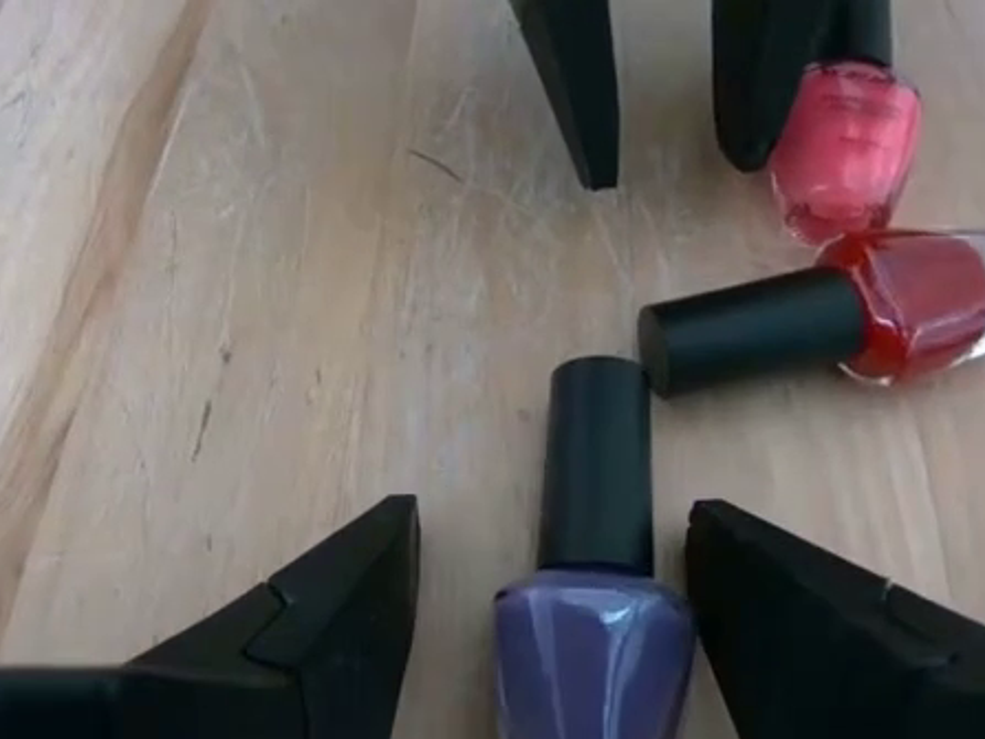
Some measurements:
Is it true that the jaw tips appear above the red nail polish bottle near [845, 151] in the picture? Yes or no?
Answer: No.
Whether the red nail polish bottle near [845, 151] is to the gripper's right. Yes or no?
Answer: Yes.
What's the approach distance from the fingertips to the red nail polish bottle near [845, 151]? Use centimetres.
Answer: 3
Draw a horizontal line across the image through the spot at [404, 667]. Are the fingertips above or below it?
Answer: Above.
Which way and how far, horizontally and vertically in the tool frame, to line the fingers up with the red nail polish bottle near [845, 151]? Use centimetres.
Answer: 5 right, 5 up
